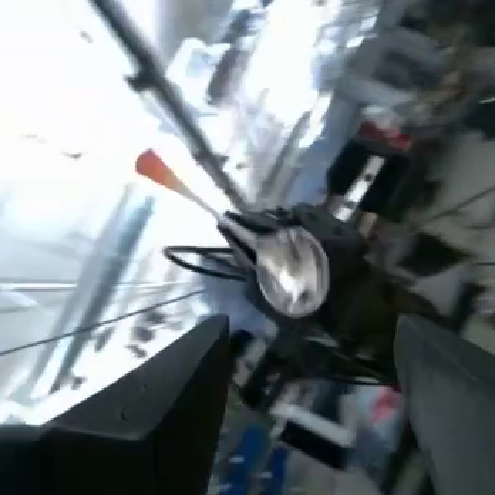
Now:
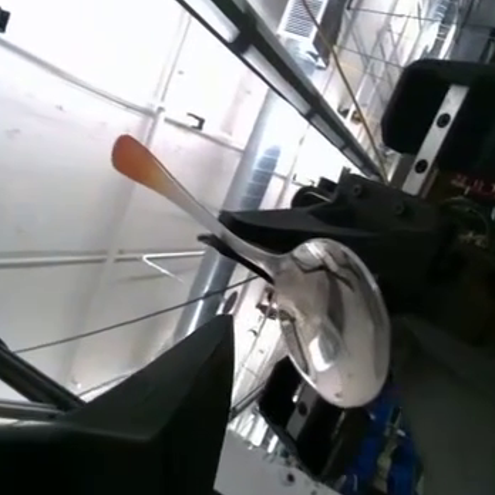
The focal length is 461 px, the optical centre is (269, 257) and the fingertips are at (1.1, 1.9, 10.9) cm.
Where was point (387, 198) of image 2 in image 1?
[328, 221]
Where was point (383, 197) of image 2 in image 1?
[325, 220]
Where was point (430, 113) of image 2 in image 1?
[357, 170]
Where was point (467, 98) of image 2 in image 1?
[384, 166]
